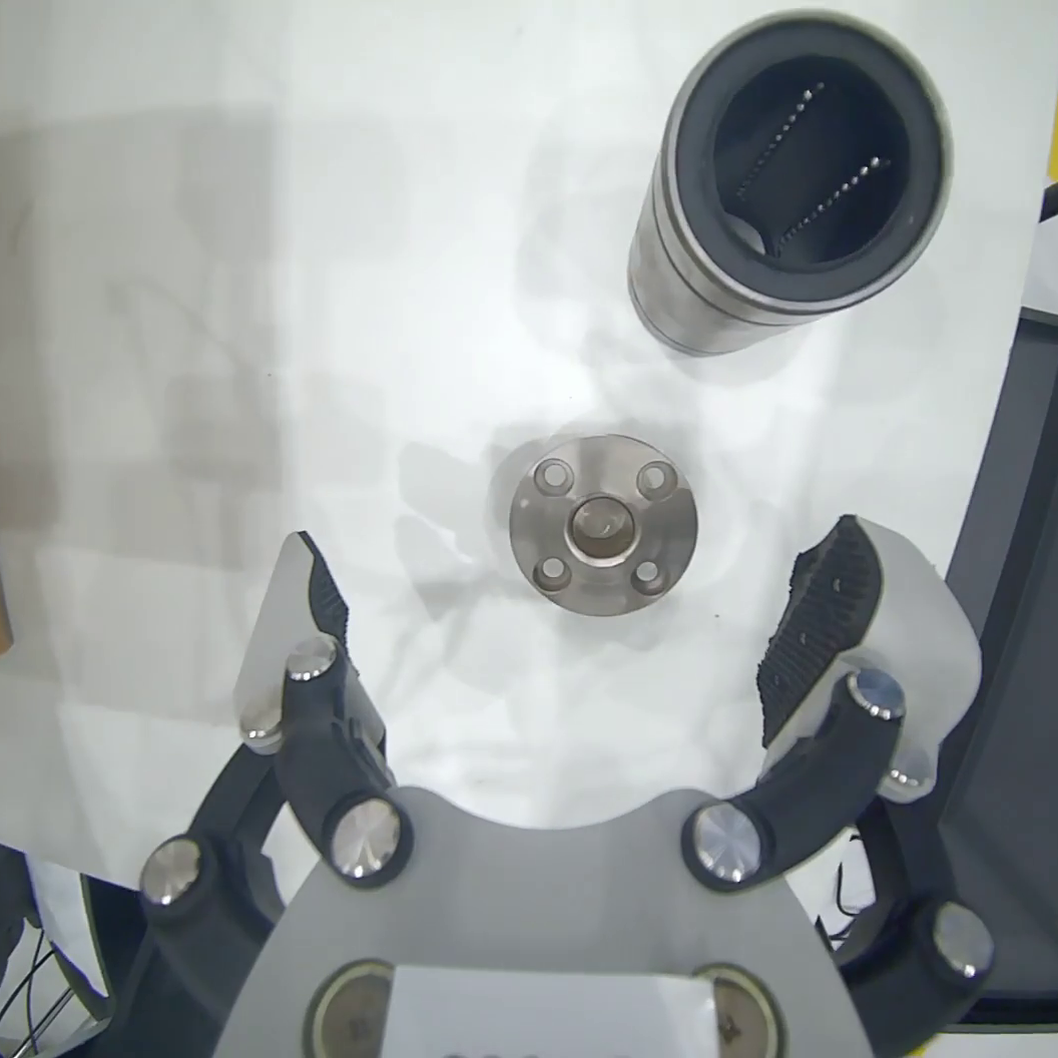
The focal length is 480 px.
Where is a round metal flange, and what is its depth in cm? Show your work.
Location: (604, 512)
Edges: (603, 435), (603, 615)
Span in the image = 615 − 435 = 180 px
True span ≈ 4.5 cm
Depth = focal length × true span / span in the image = 480 × 4.5 / 180 = 12.0 cm
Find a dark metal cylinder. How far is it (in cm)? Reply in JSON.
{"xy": [800, 181], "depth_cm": 11.0}
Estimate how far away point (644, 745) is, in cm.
18.0
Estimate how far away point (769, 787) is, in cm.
6.5
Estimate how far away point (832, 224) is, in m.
0.107
